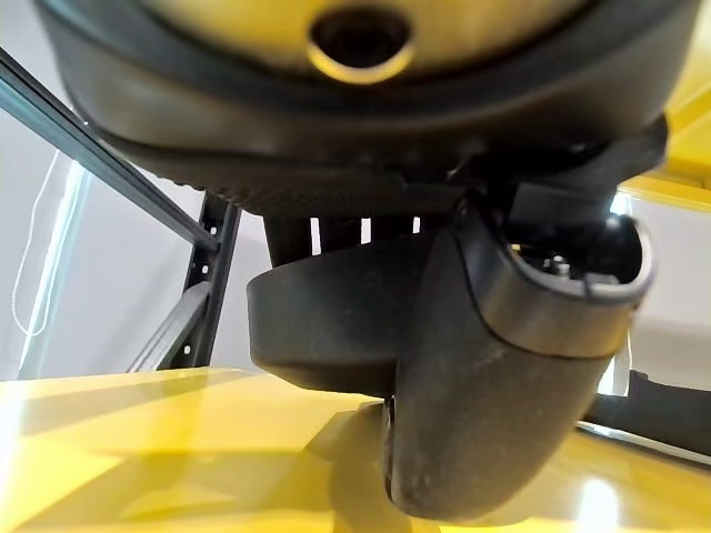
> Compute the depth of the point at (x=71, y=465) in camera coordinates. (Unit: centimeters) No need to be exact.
Approximately 10 cm.
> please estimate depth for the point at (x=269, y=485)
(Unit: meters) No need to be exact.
It's roughly 0.10 m from the lens.
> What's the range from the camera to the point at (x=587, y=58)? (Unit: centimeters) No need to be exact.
Its depth is about 4 cm.
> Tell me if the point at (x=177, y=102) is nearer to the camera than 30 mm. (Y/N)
N
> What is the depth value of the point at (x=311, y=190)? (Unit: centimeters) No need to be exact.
About 6 cm from the camera.
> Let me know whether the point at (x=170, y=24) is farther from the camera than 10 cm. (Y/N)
N
